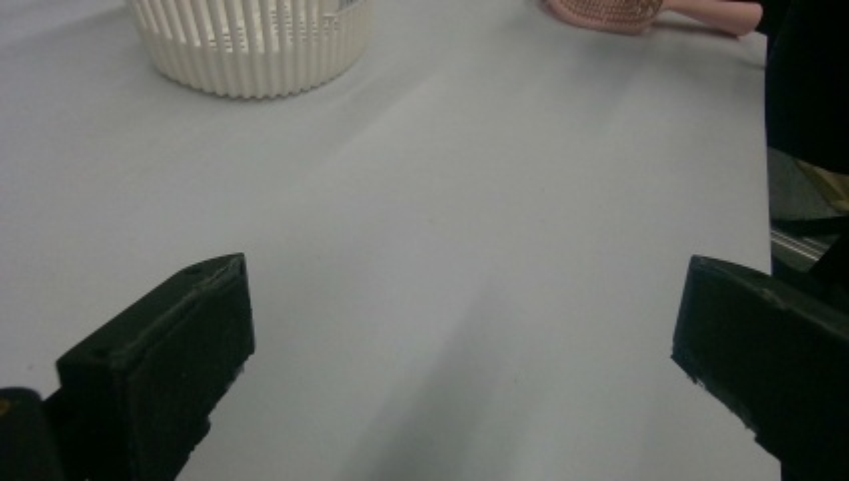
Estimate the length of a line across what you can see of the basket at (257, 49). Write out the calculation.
Actual size ≈ 12.5 cm
Edges: (147, 49), (363, 49)
Size in pixels = 363 − 147 = 216 px
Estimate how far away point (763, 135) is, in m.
0.331
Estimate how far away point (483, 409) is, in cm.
16.5
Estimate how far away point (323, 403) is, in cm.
15.7
